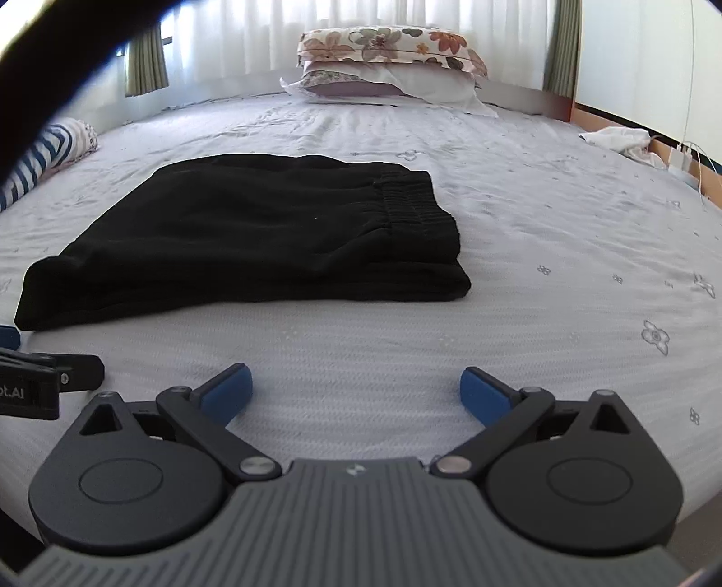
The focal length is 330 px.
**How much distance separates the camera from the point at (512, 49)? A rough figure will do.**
129cm

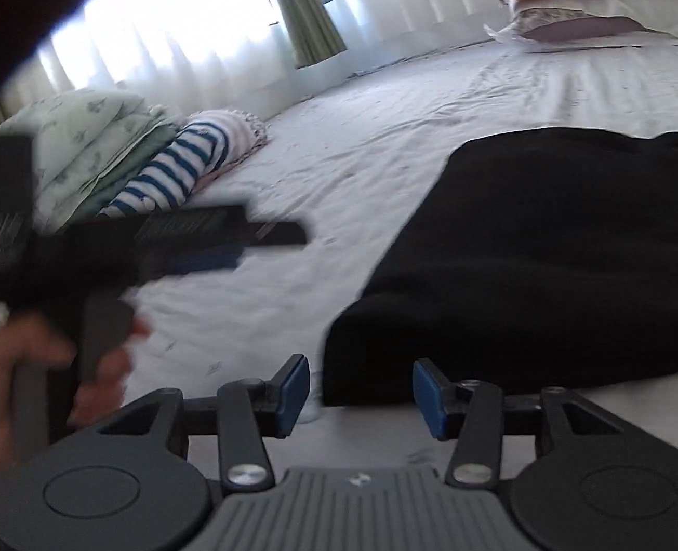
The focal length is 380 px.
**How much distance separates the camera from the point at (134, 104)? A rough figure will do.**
76cm

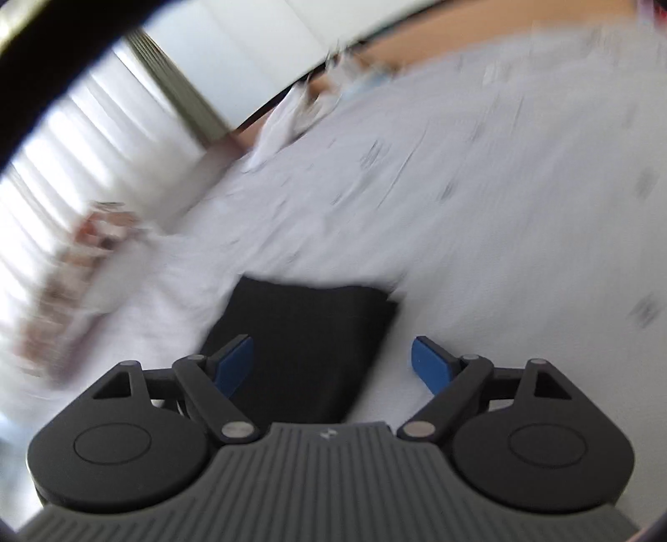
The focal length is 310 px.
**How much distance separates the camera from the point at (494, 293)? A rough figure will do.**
15cm

